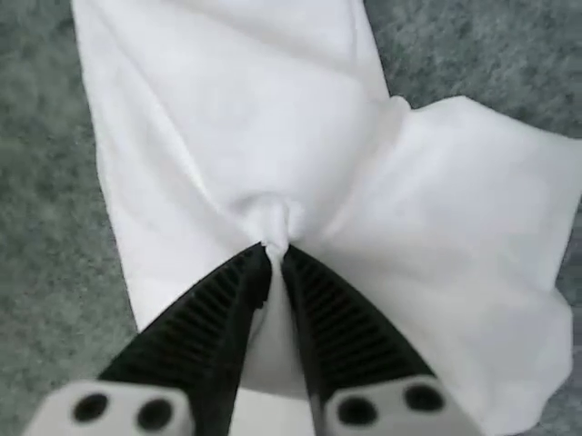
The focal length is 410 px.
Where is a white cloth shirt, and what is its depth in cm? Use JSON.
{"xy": [228, 119], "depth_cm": 12.7}
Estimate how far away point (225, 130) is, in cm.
12.9
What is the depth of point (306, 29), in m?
0.118
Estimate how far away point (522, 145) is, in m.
0.129
